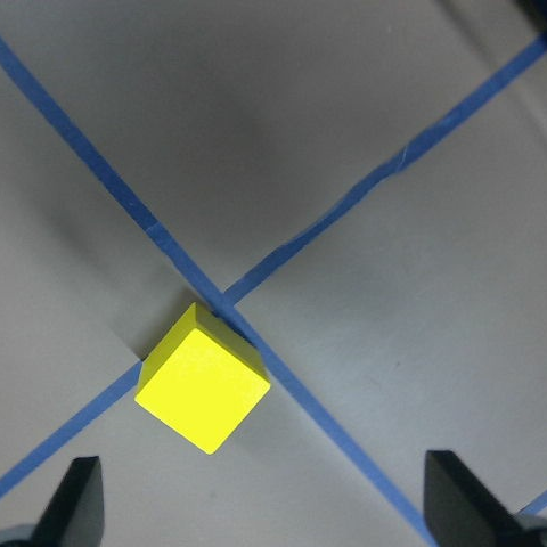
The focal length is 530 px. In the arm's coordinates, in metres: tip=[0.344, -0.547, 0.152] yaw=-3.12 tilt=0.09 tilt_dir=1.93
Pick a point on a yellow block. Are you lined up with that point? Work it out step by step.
Yellow block: at (204, 378)
Where the gripper would land: (236, 345)
Gap right in the image ≈ -0.016 m
Gap up in the image ≈ -0.013 m
Image right, in the arm's axes = (cos(yaw), sin(yaw)) = (cos(-3.12), sin(-3.12)) = (-1.000, -0.022)
Image up, in the arm's axes = (-sin(yaw), cos(yaw)) = (0.022, -1.000)
Move = gap right * image right + gap up * image up = -0.016 * (-1.000, -0.022) + (-0.013) * (0.022, -1.000) = (0.016, 0.013) m
Goal = tip + move = (0.344, -0.547) + (0.016, 0.013) = (0.360, -0.534) m
Length of the move = sqrt(0.016^2 + 0.013^2) = 0.021 m
Lined up (within 0.02 m)? 0.021 >= 0.02, so no
